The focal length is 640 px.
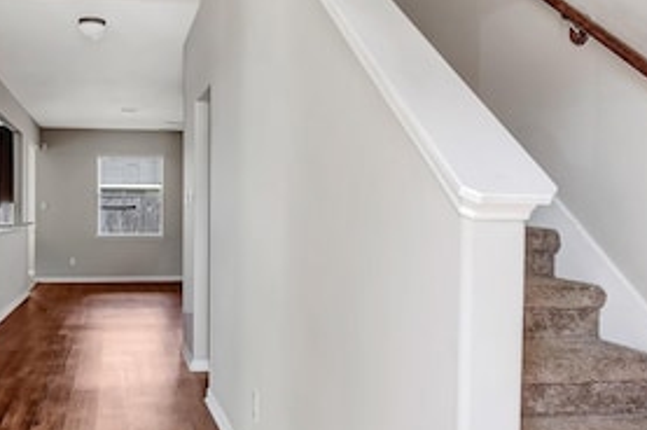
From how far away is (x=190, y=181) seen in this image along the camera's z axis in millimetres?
4584

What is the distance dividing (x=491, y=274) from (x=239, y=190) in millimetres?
1831

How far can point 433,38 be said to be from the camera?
3.33m

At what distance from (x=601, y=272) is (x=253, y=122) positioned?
1.35 metres

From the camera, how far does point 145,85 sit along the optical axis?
244 inches

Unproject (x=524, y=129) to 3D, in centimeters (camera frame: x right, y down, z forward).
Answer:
(78, -34, 273)

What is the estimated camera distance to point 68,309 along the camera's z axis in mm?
6928

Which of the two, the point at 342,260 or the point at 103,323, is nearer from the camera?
the point at 342,260

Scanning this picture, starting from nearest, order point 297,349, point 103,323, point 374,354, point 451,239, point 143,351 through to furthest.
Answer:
1. point 451,239
2. point 374,354
3. point 297,349
4. point 143,351
5. point 103,323

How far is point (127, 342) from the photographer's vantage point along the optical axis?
5326 mm

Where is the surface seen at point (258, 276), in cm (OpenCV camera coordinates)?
(-26, 24, 247)

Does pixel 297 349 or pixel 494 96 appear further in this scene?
pixel 494 96

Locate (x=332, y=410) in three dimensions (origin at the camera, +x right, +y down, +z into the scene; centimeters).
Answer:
(1, 51, 170)

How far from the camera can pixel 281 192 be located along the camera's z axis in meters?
2.17

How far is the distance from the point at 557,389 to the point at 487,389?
1.04 metres

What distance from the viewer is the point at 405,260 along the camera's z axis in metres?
1.31

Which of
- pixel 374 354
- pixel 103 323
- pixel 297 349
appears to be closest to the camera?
pixel 374 354

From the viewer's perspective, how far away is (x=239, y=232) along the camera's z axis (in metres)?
2.79

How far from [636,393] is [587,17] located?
4.11ft

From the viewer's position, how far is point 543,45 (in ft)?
8.64

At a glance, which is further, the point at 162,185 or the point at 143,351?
the point at 162,185

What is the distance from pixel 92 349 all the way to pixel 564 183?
3.90 meters

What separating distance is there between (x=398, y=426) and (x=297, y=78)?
43.2 inches
